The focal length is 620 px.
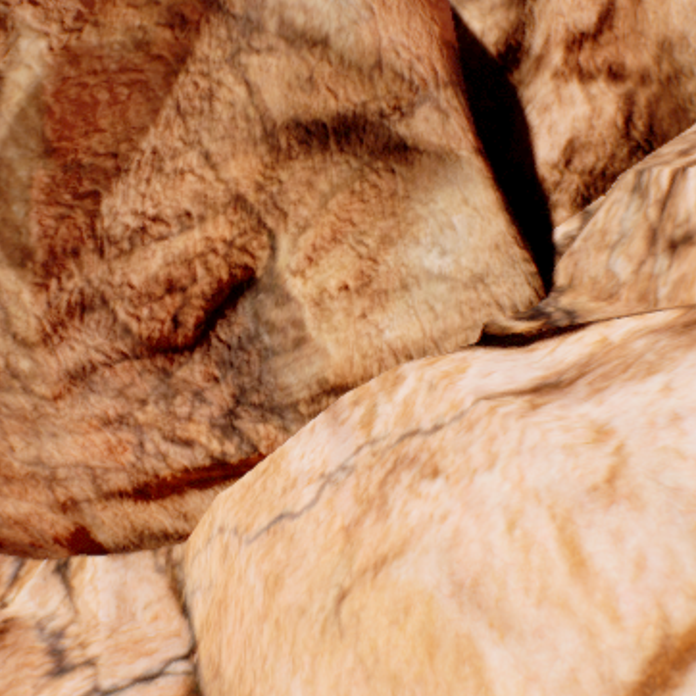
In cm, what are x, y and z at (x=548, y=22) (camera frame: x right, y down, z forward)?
(232, -387, 740)

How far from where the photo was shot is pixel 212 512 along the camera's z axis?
19.9 ft

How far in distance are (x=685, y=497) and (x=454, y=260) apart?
4.06m

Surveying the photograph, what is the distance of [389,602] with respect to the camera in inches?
135

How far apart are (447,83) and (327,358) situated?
10.3 feet

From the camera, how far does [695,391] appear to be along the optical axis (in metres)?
3.01

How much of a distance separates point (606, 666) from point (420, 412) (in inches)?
90.9

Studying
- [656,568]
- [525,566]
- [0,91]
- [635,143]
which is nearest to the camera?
[656,568]

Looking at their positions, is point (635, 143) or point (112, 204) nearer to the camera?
point (112, 204)

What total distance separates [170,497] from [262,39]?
464 centimetres

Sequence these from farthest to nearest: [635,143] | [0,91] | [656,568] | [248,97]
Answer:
[635,143], [248,97], [0,91], [656,568]

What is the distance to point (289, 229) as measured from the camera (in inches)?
231

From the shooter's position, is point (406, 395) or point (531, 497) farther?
point (406, 395)

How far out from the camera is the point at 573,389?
3.80m

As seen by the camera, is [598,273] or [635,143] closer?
[598,273]

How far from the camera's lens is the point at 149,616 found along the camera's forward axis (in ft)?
19.8

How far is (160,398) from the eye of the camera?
18.1ft

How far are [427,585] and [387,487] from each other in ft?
3.45

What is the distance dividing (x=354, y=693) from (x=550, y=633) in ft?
4.02

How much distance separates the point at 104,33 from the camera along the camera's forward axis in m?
5.19

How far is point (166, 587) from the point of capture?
20.4ft

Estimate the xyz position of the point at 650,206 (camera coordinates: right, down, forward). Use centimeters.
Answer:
(254, -124, 565)

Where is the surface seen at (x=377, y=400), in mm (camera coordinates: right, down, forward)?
(209, 427, 5363)
